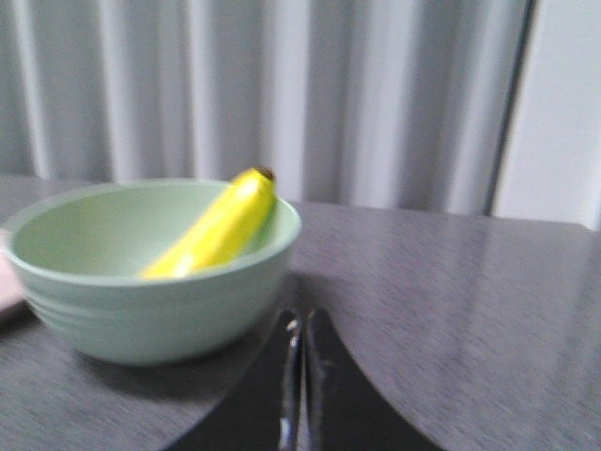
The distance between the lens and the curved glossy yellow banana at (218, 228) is 14 inches.
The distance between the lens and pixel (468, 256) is 20 inches.
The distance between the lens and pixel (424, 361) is 13 inches.
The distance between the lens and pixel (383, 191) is 27 inches.
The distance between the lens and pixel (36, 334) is 14 inches.
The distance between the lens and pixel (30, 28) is 27 inches.
